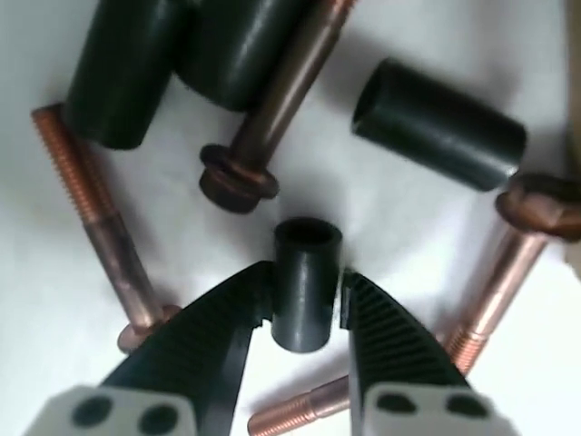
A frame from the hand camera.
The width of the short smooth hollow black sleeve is 18 millimetres.
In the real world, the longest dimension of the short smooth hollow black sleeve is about 42 millimetres.
